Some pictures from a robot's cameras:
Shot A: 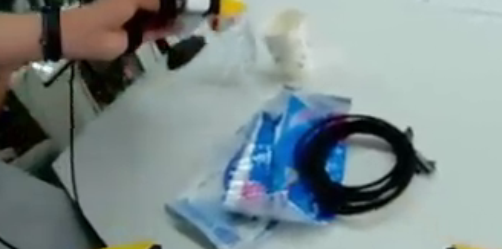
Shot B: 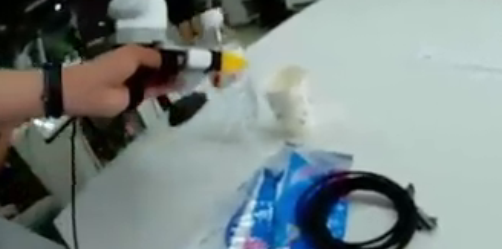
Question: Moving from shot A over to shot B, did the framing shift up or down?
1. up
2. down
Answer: 1

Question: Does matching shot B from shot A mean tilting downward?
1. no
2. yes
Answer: 1

